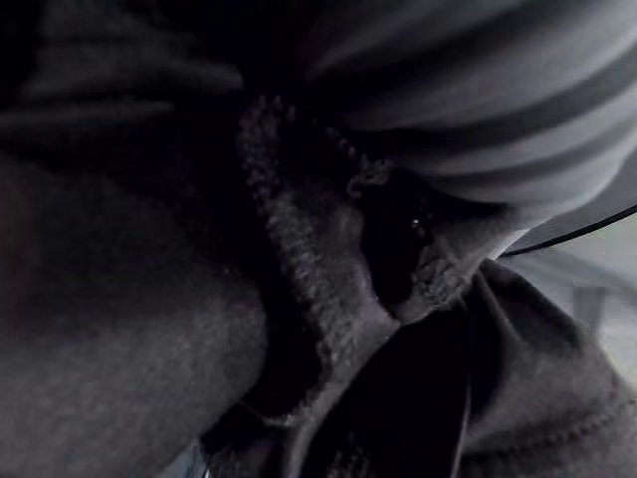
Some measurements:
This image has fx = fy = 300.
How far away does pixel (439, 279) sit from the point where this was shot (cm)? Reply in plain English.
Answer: It's 6.2 cm away.
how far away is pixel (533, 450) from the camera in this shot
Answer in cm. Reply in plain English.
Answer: The camera is 6.9 cm from pixel (533, 450).
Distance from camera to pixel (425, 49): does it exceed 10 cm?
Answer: no
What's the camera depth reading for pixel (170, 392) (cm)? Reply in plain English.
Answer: It's roughly 4.2 cm from the lens.
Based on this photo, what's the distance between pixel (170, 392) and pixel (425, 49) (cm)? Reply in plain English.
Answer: ~6.0 cm
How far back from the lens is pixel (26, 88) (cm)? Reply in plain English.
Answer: Its depth is about 5.0 cm.
